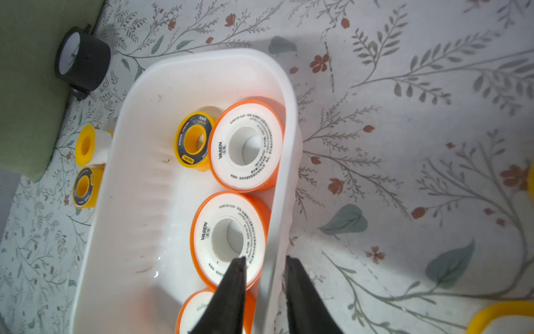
How far left/right must the TCP travel to sit in line with the yellow spool @ <88, 181>?
Left 25.4 cm
The glossy white plastic storage box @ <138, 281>: left or right of the hand?
Left
In the gripper's camera frame: up or down to point at the glossy white plastic storage box?
Down
